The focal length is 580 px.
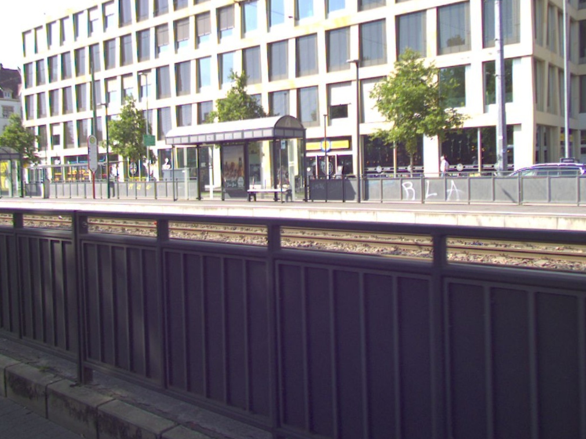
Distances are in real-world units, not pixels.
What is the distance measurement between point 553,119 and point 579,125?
667cm

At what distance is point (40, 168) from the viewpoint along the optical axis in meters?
56.6

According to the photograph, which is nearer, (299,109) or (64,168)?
(299,109)

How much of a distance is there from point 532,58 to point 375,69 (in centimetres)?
960

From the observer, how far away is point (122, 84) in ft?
183

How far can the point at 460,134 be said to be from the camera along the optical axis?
29.2 m

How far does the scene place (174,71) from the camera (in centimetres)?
5075

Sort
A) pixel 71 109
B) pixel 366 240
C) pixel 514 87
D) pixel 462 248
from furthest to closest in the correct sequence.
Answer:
pixel 71 109, pixel 514 87, pixel 366 240, pixel 462 248

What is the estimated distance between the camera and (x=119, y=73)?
55249mm

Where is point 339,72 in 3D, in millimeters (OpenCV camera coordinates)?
(3293, -10081, 40541)

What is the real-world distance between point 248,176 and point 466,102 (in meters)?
18.7

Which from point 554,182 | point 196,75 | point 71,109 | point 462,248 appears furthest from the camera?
point 71,109

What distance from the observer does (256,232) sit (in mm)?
13413

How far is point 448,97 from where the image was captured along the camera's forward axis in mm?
29845

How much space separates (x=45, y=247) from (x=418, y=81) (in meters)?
24.8

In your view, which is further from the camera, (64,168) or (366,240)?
(64,168)

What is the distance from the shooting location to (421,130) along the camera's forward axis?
2895 cm

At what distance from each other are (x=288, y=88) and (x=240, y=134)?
24.0 meters

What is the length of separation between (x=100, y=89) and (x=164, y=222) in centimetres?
4461

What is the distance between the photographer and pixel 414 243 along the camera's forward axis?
1110cm

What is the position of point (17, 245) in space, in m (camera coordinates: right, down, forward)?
(-4.41, 0.42, 8.99)

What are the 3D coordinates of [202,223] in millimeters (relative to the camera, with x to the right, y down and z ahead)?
(-2813, 117, 17832)

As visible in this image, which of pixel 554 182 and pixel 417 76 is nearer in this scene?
pixel 554 182
